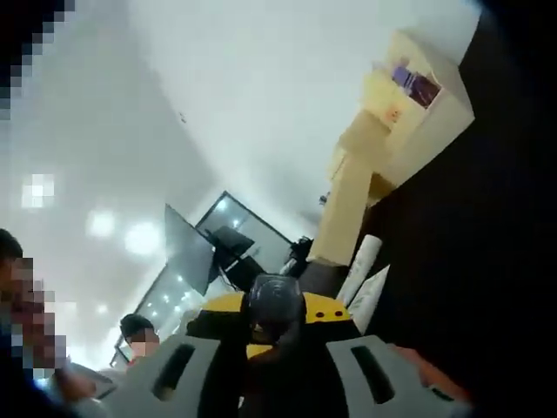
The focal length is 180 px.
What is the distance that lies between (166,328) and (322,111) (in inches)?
152.59

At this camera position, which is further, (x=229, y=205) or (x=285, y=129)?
(x=229, y=205)

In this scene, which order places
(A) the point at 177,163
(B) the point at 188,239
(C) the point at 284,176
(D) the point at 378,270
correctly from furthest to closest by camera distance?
(A) the point at 177,163 > (C) the point at 284,176 > (B) the point at 188,239 > (D) the point at 378,270

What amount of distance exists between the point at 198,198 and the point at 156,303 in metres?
2.129

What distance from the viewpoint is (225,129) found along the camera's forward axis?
1.098m

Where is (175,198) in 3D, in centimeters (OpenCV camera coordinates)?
(-137.3, -13.4, 223.6)

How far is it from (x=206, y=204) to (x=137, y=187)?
1.271 m

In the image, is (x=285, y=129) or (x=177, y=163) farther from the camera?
(x=177, y=163)

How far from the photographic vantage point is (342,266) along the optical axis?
0.330m

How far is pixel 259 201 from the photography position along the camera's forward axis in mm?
2056

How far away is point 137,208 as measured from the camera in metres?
1.775

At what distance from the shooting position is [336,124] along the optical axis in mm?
533

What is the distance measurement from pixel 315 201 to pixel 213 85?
90.6 centimetres

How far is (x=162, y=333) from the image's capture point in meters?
2.428

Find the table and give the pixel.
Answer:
[470,279]

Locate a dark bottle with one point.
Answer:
(277, 300)

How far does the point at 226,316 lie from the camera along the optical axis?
0.078 m

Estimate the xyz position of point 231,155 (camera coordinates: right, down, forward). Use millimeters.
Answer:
(-376, -440, 1448)

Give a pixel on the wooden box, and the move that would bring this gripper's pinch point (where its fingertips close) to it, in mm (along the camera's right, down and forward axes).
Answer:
[418,122], offset (167, -165, 35)

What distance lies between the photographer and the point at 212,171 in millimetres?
2412
